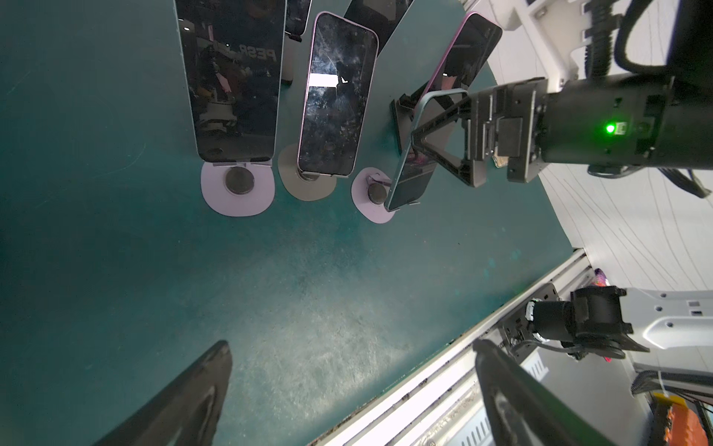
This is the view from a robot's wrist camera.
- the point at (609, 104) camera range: 157 mm
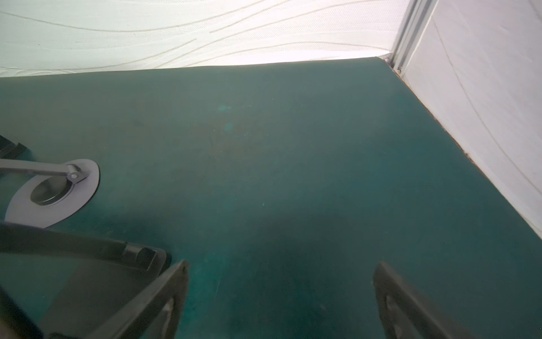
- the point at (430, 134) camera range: 255 mm
